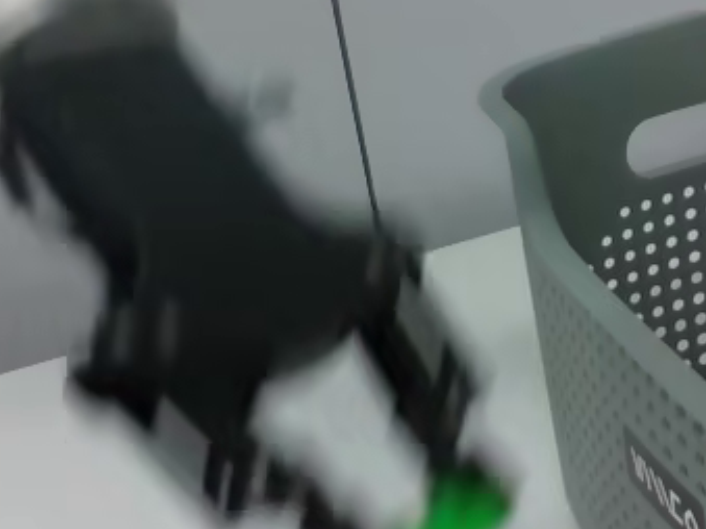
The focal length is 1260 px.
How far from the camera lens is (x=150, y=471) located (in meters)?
0.650

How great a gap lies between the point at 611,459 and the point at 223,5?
1.560 ft

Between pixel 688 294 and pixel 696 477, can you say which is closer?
pixel 696 477

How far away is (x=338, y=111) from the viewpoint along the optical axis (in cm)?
85.5

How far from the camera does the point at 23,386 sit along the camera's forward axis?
2.506 feet

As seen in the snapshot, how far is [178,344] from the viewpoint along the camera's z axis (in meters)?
0.327

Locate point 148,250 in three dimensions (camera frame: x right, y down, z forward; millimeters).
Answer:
(-53, -4, 329)

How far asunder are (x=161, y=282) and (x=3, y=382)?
481 mm

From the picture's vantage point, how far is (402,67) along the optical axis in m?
0.851

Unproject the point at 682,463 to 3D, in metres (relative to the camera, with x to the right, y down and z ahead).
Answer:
(0.096, 0.058, 0.369)

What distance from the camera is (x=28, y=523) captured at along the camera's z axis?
0.628 metres

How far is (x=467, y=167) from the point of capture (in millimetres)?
887

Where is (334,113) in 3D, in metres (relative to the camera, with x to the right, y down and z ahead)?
(-0.013, -0.102, 0.855)

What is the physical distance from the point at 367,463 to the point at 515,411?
8.1 cm

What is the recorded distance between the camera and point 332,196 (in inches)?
34.58

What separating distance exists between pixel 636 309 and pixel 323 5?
0.351m

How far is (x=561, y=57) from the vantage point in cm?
51.2

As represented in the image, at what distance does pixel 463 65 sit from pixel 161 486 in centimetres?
37.4

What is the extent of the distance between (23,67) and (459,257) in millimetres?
501
